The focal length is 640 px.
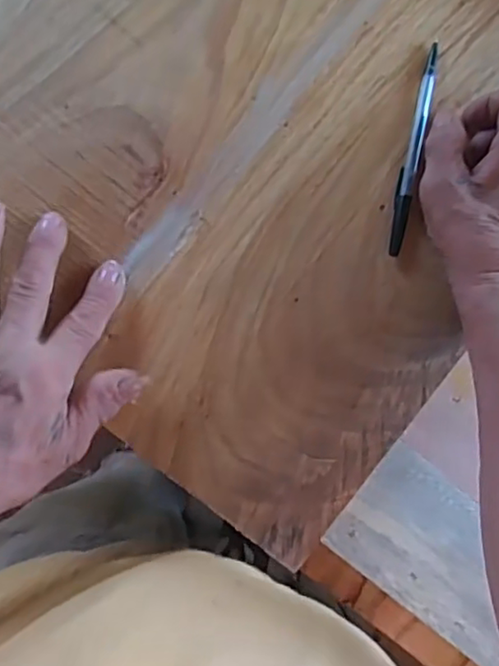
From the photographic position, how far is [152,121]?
1.409ft

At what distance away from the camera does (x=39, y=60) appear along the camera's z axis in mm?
422

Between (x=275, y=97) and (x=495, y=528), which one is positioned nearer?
(x=495, y=528)

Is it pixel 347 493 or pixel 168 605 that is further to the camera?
pixel 347 493

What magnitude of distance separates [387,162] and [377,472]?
21.7 cm

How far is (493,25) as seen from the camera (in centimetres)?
45.4

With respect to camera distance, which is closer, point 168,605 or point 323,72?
point 168,605

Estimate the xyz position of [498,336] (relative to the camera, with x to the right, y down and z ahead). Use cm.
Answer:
(14.8, 0.2, 37.7)

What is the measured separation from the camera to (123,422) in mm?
423

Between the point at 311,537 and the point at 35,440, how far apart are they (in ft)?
0.647

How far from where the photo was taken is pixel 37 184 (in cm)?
42.3

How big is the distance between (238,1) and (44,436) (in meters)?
0.312

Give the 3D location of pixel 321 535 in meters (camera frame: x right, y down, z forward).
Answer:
(0.050, 0.141, 0.441)

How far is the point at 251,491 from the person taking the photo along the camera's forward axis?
0.430m

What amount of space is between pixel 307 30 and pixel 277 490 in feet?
1.033

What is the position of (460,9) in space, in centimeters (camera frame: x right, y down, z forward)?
(14.9, -22.8, 45.3)

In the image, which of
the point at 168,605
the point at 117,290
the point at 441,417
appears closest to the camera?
the point at 168,605

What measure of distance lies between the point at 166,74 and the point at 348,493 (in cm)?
30.9

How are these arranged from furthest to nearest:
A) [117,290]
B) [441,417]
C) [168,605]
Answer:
[441,417]
[117,290]
[168,605]

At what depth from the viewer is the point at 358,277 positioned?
0.439m

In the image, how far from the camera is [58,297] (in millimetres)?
406

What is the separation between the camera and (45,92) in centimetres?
42.4

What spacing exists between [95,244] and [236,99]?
13.6 cm
